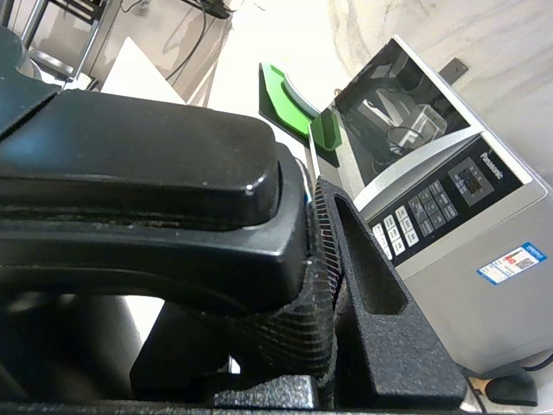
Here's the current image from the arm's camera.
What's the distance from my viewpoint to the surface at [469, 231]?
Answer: It's 16.5 inches away.
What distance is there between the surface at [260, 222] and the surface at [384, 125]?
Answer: About 23.3 inches apart.
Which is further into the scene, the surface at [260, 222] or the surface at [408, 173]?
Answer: That's the surface at [408, 173].
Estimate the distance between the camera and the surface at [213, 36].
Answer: That's 49.7 inches.
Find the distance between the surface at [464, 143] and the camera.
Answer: Maybe 18.0 inches.
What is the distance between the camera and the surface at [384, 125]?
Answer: Somewhere near 24.0 inches.
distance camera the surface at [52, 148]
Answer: It's 2.3 inches away.
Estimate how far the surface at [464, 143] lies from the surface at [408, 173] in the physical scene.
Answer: Just about 2.8 inches.
